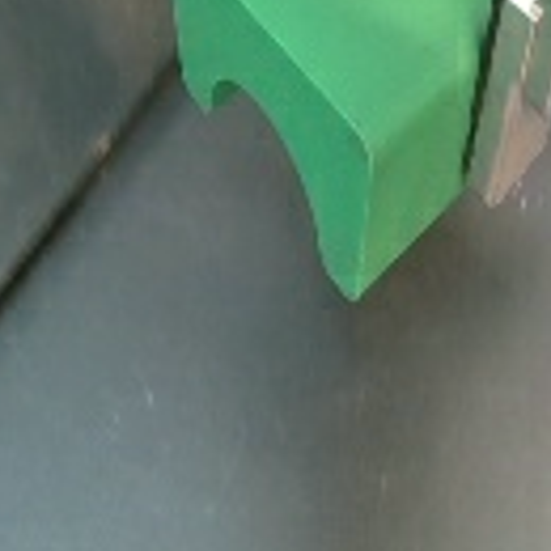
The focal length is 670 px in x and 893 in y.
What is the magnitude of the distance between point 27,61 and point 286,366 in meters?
0.091

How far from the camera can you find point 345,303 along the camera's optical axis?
7.06 inches

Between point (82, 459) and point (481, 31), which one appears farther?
point (82, 459)

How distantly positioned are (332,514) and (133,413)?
52mm

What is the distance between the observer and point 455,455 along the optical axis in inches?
6.33

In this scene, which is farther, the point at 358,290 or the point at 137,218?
the point at 137,218

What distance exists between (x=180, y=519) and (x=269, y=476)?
0.021 metres

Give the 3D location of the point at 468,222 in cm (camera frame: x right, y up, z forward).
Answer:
(5.6, 1.1, 18.8)

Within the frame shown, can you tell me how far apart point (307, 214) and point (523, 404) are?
2.77 inches

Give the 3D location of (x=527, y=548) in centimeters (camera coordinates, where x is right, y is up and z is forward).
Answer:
(5.7, -4.7, 15.1)

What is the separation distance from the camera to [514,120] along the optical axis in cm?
11.9

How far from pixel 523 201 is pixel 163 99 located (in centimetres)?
11.4

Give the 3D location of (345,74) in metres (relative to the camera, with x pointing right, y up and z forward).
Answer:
(0.012, 0.026, 0.114)

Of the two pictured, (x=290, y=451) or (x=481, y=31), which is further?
(x=290, y=451)

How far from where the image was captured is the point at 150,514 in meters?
0.158

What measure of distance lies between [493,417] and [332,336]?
0.043 meters

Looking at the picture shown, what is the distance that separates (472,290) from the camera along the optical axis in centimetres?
17.9

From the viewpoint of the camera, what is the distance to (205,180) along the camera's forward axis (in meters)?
0.198

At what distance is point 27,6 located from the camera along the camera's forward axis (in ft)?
0.588

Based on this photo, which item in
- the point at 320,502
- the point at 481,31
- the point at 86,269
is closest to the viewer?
the point at 481,31

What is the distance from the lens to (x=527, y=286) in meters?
0.179

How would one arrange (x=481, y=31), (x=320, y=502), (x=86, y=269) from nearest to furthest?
(x=481, y=31) < (x=320, y=502) < (x=86, y=269)

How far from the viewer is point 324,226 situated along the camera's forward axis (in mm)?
130
